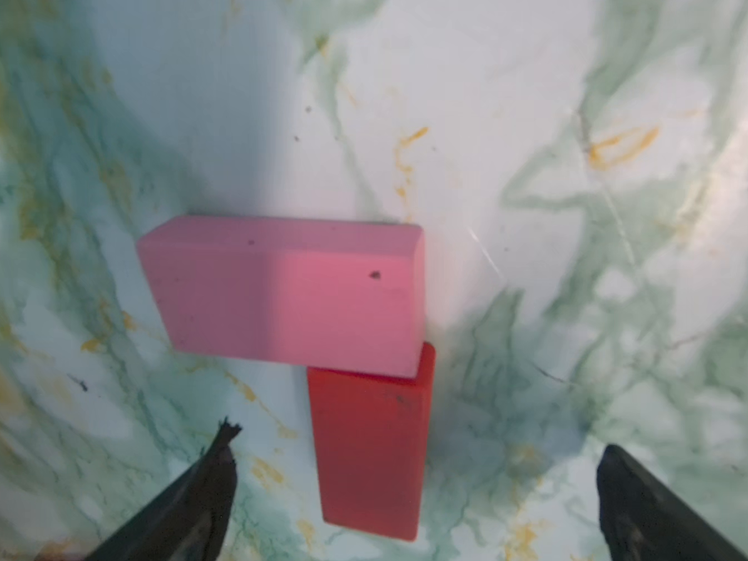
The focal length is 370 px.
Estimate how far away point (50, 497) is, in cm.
17.0
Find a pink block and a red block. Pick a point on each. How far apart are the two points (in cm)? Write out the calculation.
Pink block: pixel (285, 292), depth ≈ 7.8 cm
Red block: pixel (370, 447), depth ≈ 9.7 cm
Gap in the image plane ≈ 4.3 cm
Depth gap = 9.7 − 7.8 = 1.9 cm
Distance = √(gap in the image plane² + depth gap²) = √(4.3² + 1.9²) = 4.7 cm
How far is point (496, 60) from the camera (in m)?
0.07
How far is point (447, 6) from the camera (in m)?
0.07
